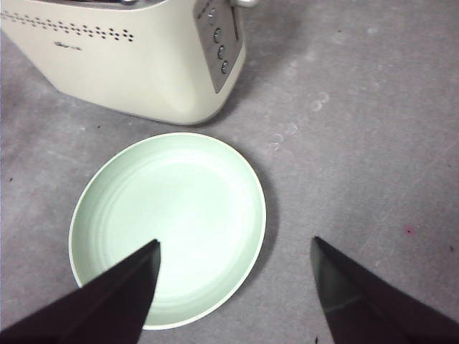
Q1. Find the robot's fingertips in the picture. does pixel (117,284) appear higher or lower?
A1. Lower.

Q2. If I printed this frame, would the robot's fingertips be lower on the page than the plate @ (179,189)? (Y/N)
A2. Y.

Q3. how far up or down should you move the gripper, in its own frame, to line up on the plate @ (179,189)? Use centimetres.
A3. 7.8 centimetres down.

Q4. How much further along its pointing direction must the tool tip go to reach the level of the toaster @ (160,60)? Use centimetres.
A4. About 20.1 centimetres.

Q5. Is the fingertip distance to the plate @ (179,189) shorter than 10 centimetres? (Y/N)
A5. N.

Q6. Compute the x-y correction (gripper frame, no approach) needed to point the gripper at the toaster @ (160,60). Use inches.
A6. 2.6 inches left; 2.3 inches up.

